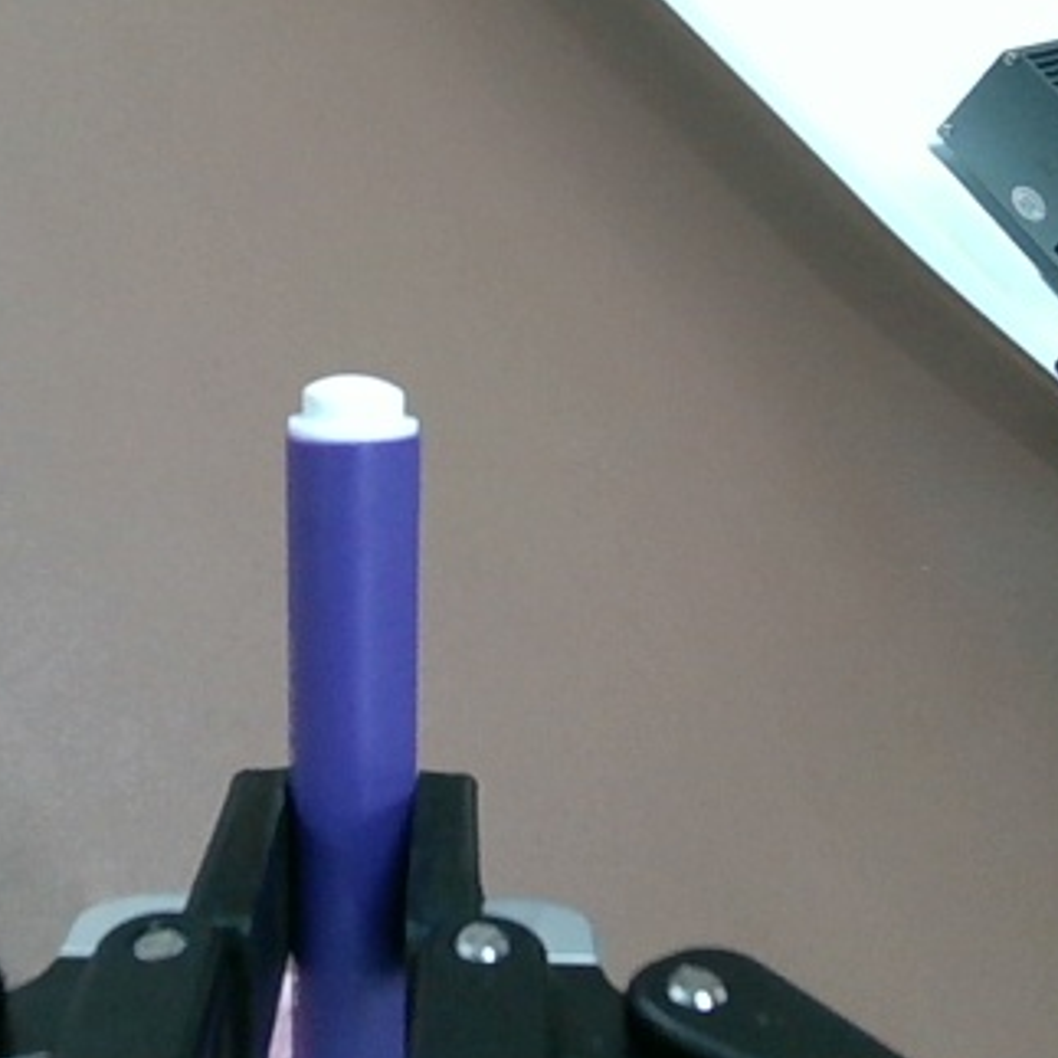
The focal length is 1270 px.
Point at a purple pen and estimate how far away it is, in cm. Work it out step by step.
Position in the image: (355, 732)
Opposite edges: (289, 759), (417, 759)
Apparent span = 417 - 289 = 128 px
True span ≈ 1.5 cm
Distance from the camera = focal length * true span / apparent span = 1270 * 1.5 / 128 = 14.9 cm
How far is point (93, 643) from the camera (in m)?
0.312
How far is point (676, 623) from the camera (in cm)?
36.9
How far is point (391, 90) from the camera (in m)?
0.468
